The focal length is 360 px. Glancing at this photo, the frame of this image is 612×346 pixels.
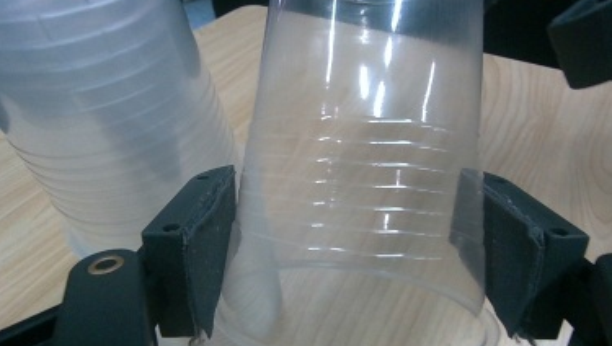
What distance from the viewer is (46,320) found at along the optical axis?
0.062 metres

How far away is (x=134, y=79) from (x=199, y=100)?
0.074ft

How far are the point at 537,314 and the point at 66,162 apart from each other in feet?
0.383

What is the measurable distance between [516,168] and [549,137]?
54mm

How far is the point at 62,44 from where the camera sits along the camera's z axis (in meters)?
0.075

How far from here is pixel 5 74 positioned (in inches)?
3.08

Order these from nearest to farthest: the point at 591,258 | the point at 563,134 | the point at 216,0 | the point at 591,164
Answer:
the point at 591,258 < the point at 591,164 < the point at 563,134 < the point at 216,0

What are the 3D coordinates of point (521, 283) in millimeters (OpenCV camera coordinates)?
(45, 23, 72)

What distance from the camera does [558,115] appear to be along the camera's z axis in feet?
1.003

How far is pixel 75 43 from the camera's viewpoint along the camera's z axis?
76 millimetres

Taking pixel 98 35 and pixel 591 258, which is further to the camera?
pixel 591 258

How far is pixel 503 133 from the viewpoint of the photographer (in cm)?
29.2

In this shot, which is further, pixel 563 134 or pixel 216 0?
pixel 216 0

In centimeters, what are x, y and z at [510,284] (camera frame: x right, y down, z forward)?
(4.5, 2.5, 7.6)

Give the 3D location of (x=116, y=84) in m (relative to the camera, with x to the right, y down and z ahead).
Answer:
(-0.044, -0.021, 0.084)

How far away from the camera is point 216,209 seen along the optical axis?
8.4 centimetres

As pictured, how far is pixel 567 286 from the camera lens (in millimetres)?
68

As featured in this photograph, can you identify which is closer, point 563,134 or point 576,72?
point 576,72

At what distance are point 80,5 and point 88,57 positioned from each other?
1.0 centimetres

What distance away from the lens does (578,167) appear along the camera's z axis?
0.845ft

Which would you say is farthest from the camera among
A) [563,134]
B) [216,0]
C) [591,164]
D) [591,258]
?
[216,0]

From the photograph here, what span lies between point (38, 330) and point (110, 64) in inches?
2.18

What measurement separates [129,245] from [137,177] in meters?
0.024
